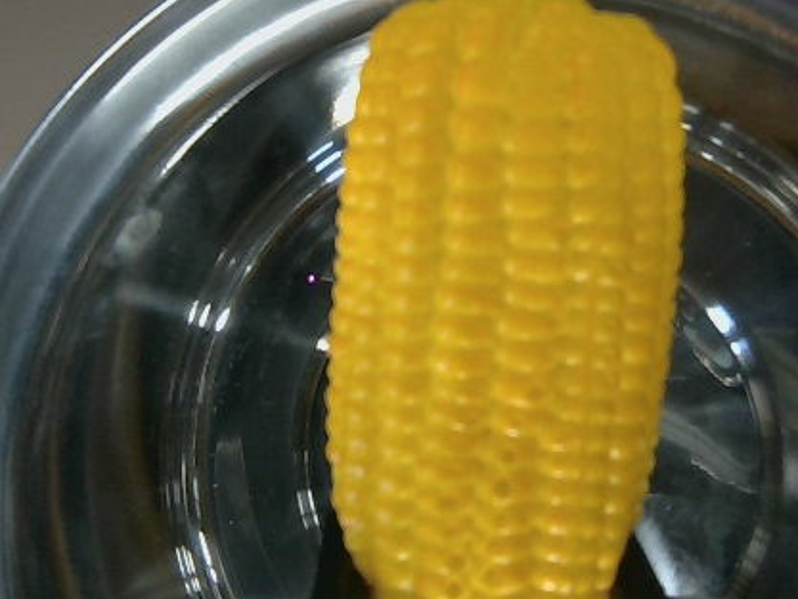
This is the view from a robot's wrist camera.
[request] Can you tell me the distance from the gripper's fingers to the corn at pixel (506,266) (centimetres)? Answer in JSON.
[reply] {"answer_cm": 6.3}
